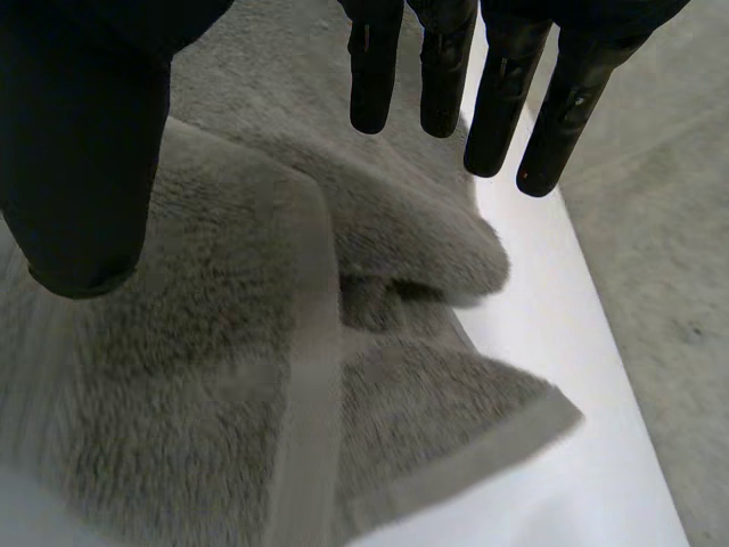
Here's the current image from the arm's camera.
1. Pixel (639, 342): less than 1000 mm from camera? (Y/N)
Y
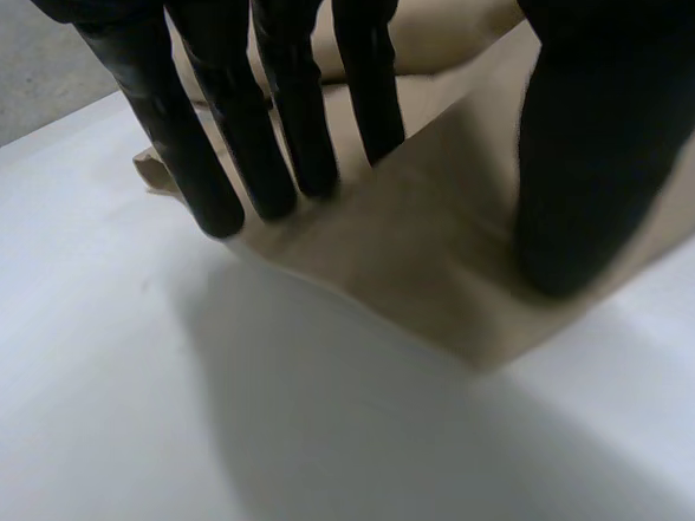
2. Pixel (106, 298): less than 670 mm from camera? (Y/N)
Y
